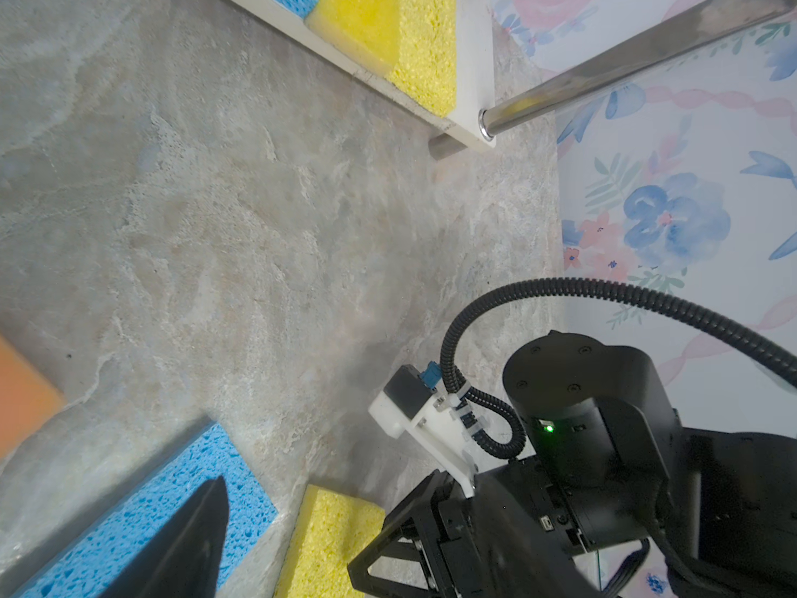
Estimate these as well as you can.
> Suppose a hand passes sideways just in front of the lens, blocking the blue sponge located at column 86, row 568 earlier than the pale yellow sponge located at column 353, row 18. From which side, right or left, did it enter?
left
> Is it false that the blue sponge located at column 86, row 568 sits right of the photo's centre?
yes
